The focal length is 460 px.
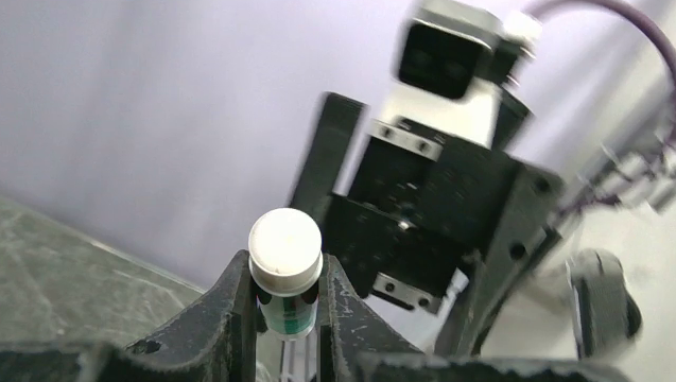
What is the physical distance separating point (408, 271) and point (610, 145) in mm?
666

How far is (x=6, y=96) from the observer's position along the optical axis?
0.704 m

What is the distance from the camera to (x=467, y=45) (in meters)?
0.222

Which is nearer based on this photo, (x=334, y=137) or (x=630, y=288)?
(x=334, y=137)

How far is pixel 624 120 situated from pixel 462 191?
678 mm

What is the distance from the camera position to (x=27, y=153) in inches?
29.23

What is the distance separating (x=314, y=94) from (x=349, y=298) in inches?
25.79

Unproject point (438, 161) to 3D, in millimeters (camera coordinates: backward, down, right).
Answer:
(-237, -15, 51)

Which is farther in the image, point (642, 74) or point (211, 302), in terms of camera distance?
point (642, 74)

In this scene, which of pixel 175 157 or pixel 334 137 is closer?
pixel 334 137

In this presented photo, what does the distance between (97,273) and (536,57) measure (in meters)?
0.800

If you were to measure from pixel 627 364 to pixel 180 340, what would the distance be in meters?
1.492

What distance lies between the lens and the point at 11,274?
1.986 ft

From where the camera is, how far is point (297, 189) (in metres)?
0.221

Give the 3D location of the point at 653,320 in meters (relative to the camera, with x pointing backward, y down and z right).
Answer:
(-1.196, 0.333, 0.804)

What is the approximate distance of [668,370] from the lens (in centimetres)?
127.4

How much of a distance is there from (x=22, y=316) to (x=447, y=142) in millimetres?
597

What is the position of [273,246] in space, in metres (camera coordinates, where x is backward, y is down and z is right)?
(-0.107, 0.013, -0.015)

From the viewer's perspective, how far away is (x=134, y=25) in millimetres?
676

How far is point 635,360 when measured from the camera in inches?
49.08

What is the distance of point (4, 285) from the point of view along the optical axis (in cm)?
58.5

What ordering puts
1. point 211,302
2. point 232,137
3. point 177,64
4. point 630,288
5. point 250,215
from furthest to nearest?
point 630,288, point 250,215, point 232,137, point 177,64, point 211,302

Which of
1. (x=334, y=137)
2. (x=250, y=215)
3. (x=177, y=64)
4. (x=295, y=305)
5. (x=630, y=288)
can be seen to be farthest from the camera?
(x=630, y=288)
